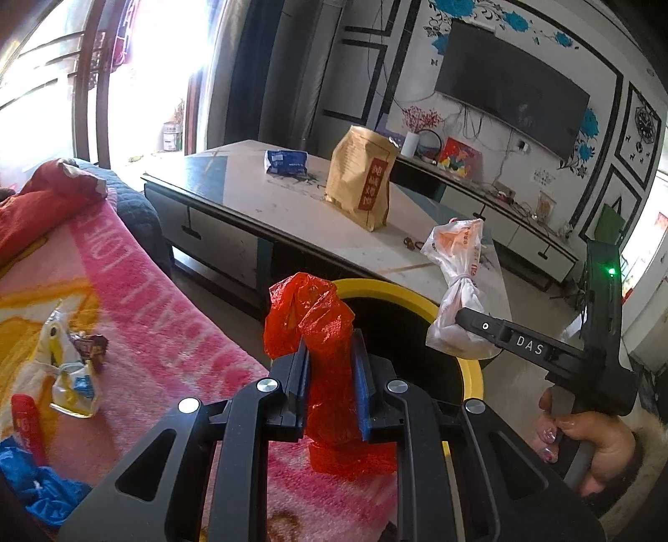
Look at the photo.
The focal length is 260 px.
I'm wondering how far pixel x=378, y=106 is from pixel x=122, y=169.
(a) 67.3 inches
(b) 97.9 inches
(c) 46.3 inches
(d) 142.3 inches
(b) 97.9 inches

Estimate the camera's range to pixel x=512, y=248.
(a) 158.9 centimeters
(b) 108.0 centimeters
(a) 158.9 centimeters

